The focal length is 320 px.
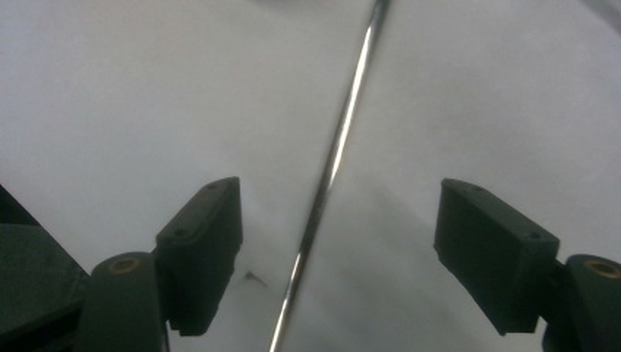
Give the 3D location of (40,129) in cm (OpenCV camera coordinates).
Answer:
(-11.3, -1.9, 13.2)

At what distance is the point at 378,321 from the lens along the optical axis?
0.125 m

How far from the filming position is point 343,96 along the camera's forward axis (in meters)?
0.132

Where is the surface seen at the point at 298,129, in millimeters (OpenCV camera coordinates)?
(-5, -19, 131)

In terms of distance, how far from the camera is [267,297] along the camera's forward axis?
12.6 centimetres

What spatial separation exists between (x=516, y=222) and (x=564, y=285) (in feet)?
0.049

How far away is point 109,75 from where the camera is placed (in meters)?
0.133

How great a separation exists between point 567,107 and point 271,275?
0.455 ft

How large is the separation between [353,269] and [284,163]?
0.050 m

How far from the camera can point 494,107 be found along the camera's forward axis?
0.131 meters

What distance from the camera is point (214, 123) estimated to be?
0.132m

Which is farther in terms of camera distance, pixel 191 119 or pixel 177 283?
pixel 191 119

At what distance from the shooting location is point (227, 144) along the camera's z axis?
13.1 cm

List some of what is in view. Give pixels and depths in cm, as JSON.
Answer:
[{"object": "thin metal rod", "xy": [333, 156], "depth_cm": 13.0}]

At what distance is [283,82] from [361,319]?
100 mm

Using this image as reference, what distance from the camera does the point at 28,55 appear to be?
0.441 ft
